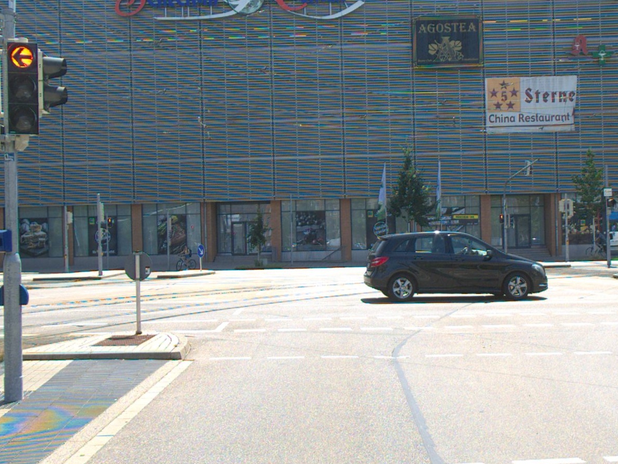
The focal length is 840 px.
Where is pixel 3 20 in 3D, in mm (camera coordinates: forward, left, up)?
(7997, 2852, 1877)

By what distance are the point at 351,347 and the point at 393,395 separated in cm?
355

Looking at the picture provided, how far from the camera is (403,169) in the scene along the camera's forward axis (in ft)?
181

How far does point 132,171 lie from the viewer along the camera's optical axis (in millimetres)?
64732

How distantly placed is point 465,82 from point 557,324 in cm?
5126

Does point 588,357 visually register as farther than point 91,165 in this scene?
No

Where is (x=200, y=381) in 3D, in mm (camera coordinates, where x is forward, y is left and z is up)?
(9044, 1164, -1535)

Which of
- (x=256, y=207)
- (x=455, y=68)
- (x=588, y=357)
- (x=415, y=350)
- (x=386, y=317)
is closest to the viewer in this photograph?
(x=588, y=357)

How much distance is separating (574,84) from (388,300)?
159 ft

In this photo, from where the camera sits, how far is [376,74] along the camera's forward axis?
63571 mm

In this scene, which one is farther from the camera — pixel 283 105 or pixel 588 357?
pixel 283 105

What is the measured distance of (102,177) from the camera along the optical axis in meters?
64.8

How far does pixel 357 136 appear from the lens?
63.6m

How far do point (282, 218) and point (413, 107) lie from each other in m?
12.9

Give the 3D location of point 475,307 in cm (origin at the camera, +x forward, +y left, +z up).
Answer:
(1734, -349, -150)

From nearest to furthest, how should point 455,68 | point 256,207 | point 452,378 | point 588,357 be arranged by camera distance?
point 452,378
point 588,357
point 256,207
point 455,68

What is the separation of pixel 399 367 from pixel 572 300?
9524mm

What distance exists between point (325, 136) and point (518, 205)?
636 inches

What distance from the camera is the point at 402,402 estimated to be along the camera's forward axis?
7849mm

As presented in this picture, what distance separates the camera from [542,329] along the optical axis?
13.5m

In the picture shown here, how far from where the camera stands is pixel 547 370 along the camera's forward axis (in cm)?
956

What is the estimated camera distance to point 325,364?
33.2ft
